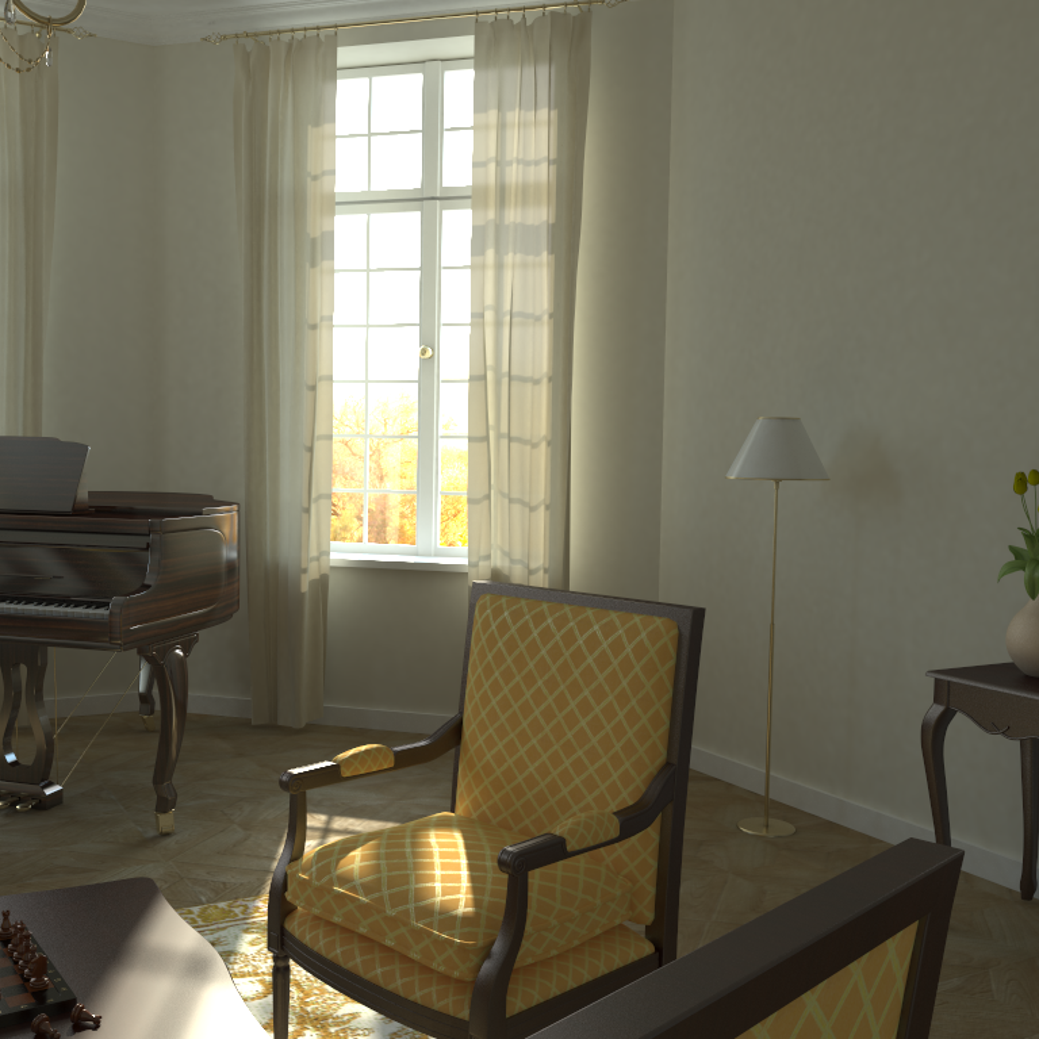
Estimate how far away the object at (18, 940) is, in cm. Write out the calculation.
Opposite edges: (22, 921), (15, 963)
Physical span ≈ 7.3 cm
Span in pixels = √((22 - 15)² + (963 - 921)²) = 43 px
Focal length ≈ 1200 px
Depth = focal length × physical span / span in pixels = 1200 × 7.3 / 43 = 203.7 cm
